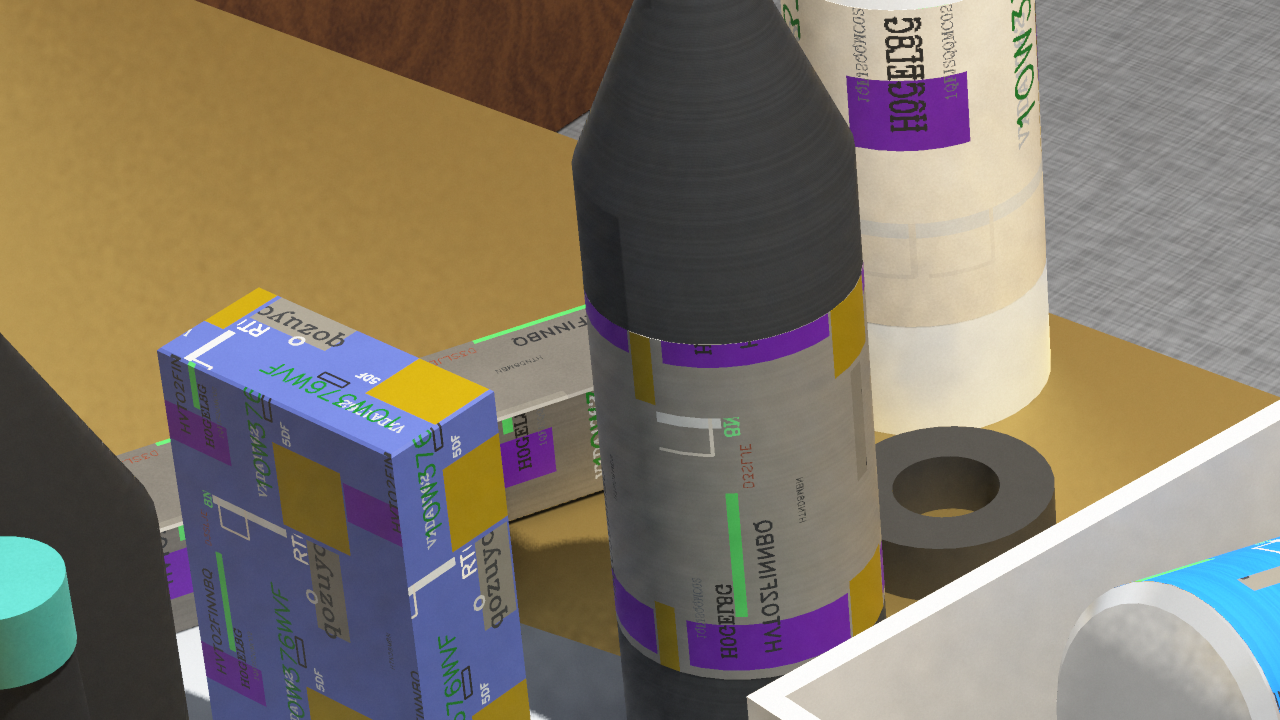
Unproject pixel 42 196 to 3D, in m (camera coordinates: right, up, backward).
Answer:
(-0.202, 0.055, -1.806)

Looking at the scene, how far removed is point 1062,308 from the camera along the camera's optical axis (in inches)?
115.19

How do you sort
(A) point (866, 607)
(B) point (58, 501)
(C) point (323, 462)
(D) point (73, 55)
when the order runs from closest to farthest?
(B) point (58, 501) < (C) point (323, 462) < (A) point (866, 607) < (D) point (73, 55)

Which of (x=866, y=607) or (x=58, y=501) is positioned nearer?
(x=58, y=501)

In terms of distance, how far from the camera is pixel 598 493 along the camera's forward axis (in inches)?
64.16

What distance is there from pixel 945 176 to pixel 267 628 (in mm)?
271

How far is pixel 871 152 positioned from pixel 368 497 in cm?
26.5

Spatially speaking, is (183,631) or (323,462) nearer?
(323,462)

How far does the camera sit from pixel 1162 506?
1311 mm

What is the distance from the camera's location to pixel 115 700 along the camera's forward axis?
1203 mm

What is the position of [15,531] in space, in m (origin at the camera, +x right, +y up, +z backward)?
(-0.138, -0.038, -1.180)

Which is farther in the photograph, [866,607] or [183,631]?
[183,631]

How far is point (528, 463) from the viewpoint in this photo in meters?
1.61

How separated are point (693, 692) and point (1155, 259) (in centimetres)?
151.1

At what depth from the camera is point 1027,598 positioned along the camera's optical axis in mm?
1292

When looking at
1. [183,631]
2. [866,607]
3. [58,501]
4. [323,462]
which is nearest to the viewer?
[58,501]

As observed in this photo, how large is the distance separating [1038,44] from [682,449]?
176.3cm

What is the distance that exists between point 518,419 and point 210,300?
17.8cm

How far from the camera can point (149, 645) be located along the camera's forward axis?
121.0 cm

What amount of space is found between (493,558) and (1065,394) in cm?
29.6

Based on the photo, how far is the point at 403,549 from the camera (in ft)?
4.55

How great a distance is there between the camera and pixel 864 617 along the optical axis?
1.48 metres

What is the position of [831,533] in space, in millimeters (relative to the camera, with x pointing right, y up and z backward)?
(52, -47, -1458)
